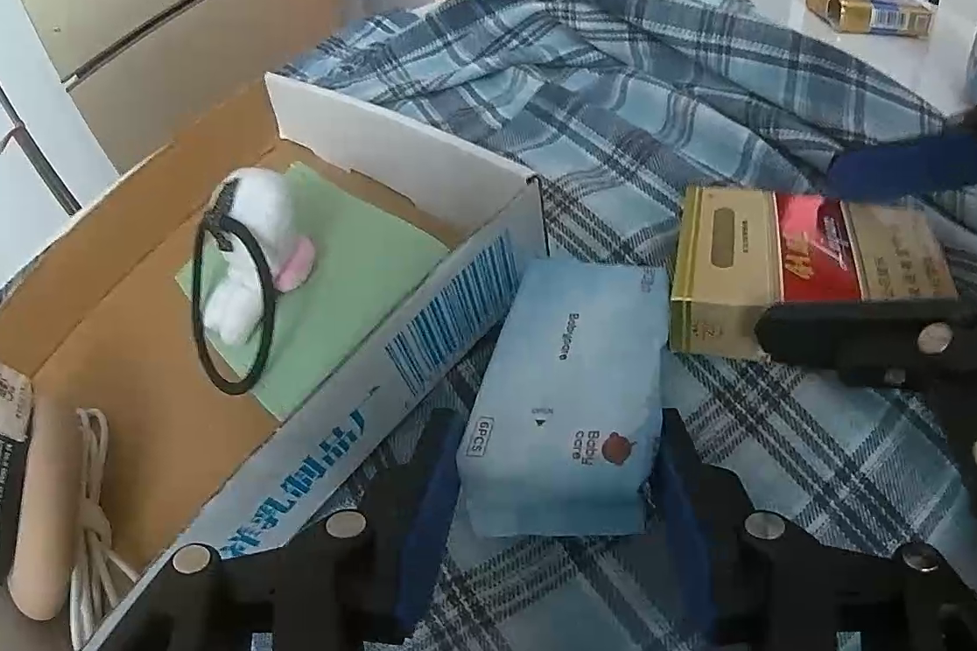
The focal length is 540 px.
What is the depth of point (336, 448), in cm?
12.8
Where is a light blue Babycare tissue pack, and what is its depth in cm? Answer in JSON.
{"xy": [557, 452], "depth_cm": 10.8}
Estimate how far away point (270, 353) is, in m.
0.135
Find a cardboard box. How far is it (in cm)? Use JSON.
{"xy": [752, 251], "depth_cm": 14.8}
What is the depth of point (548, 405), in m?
0.118
